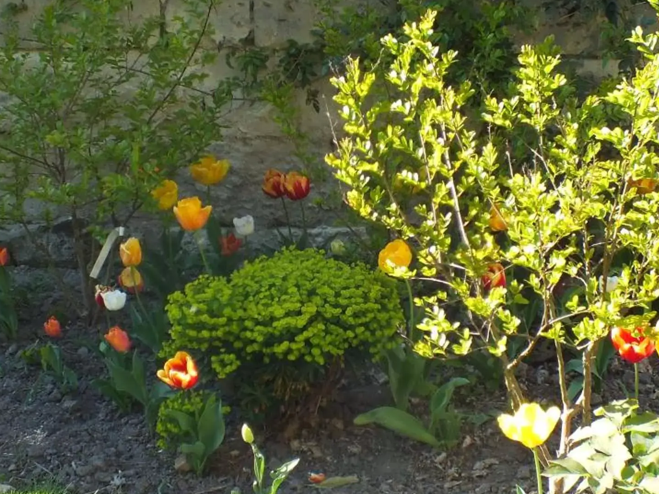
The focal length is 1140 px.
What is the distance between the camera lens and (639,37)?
265 centimetres

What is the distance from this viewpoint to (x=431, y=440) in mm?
3195

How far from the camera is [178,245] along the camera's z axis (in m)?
3.94

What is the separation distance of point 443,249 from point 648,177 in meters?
0.53

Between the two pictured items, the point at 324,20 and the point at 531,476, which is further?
the point at 324,20

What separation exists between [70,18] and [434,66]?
5.05 ft

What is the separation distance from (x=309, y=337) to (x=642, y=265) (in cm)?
90

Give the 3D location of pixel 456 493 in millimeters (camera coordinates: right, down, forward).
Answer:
(342, 667, 3095)

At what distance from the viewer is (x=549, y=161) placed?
3.24 metres

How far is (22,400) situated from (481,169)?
5.68ft

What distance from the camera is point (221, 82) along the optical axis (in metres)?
4.31

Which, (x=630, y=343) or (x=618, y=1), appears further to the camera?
(x=618, y=1)

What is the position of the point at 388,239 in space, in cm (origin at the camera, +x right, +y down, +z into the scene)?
(20, -2, 385)

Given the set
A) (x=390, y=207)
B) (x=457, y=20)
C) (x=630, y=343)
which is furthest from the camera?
(x=457, y=20)

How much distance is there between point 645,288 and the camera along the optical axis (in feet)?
8.37

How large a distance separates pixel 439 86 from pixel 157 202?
1.41 m

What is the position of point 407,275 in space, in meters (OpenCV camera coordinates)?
(0.19, 0.07, 2.78)

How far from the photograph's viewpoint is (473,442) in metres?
3.31

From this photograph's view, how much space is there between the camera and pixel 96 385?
11.5 feet

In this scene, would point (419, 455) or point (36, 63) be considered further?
point (36, 63)

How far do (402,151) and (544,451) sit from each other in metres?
1.03

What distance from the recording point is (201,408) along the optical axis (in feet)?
10.4

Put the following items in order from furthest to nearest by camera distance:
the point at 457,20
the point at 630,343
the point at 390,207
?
1. the point at 457,20
2. the point at 390,207
3. the point at 630,343
